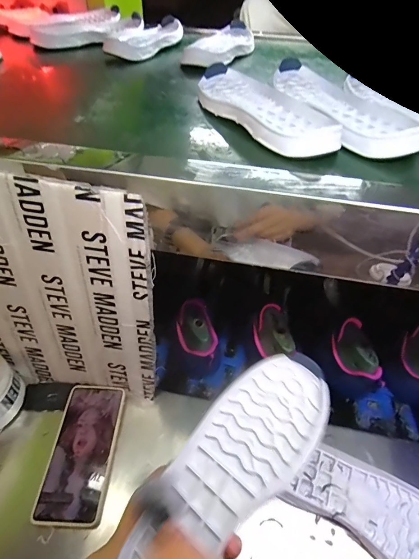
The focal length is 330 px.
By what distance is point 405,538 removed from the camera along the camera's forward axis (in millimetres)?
384

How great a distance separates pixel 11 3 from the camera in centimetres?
90.1

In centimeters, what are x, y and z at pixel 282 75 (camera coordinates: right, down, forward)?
(10.8, -30.1, 48.1)

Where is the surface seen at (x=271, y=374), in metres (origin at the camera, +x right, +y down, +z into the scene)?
(0.062, 0.095, 0.324)

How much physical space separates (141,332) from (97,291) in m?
0.074

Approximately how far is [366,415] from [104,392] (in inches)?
16.31

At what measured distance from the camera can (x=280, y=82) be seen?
0.474 m

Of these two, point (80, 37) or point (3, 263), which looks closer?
point (3, 263)

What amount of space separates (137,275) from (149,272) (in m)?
0.013

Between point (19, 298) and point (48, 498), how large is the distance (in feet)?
0.807

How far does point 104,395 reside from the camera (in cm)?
48.1

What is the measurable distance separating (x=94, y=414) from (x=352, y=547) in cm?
36.2

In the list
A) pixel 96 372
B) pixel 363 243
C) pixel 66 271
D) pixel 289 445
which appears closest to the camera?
pixel 289 445

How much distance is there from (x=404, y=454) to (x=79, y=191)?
0.533m

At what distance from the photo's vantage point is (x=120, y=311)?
0.389 m

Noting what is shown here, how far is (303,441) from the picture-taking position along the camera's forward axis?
0.289 meters

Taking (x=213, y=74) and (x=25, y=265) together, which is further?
(x=213, y=74)

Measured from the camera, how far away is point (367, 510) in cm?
39.9

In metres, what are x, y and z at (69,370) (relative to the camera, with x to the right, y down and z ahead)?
(-0.210, 0.136, 0.488)

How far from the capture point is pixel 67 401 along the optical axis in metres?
0.470

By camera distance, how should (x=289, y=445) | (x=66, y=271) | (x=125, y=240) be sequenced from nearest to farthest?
(x=289, y=445), (x=125, y=240), (x=66, y=271)

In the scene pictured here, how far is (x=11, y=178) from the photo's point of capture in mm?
311

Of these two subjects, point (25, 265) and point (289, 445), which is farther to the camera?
point (25, 265)
